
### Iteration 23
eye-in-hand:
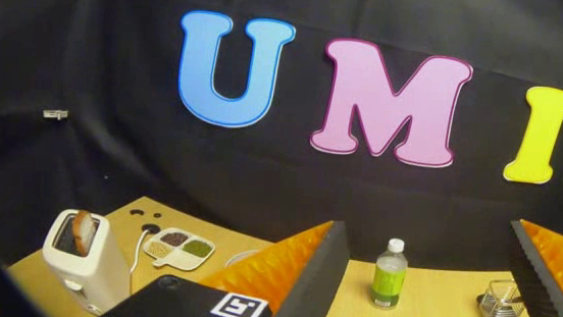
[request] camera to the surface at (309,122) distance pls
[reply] 834 millimetres
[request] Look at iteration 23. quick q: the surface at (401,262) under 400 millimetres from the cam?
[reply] No
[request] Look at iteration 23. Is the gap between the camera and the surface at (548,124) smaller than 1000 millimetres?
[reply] Yes

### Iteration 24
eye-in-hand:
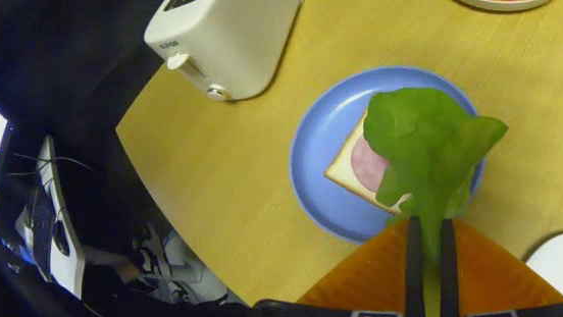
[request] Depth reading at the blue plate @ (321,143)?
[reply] 363 millimetres
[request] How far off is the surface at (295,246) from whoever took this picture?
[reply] 365 millimetres
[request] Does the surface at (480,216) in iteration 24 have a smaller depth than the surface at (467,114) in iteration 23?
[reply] Yes
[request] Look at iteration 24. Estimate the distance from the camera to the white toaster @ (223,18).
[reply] 356 millimetres

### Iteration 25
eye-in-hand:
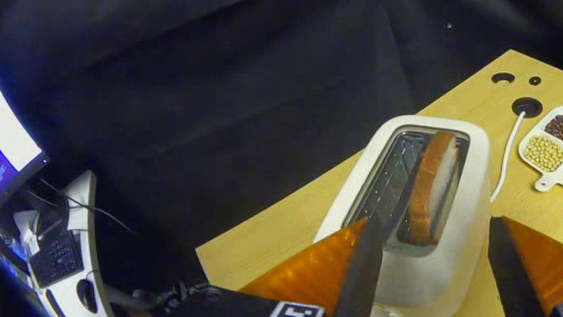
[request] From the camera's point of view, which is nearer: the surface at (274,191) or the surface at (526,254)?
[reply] The surface at (526,254)

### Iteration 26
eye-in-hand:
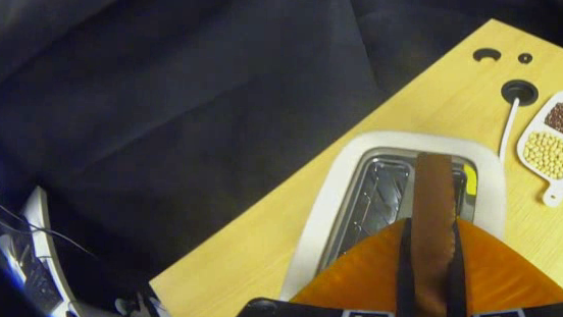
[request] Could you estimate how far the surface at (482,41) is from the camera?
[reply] 471 millimetres
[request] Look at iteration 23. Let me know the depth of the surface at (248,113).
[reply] 877 millimetres
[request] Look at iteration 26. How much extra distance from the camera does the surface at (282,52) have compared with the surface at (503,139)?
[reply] 412 millimetres

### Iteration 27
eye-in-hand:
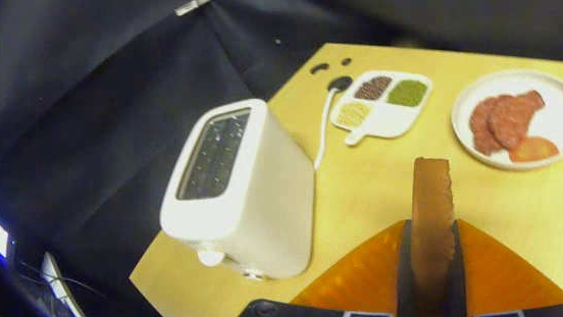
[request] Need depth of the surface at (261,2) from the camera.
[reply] 887 millimetres
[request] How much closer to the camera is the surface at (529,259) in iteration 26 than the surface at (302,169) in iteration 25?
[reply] 761 millimetres
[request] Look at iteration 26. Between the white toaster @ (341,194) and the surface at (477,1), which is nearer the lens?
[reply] The white toaster @ (341,194)
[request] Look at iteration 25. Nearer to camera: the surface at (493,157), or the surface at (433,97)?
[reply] The surface at (493,157)
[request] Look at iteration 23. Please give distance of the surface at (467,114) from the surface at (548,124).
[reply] 234 millimetres
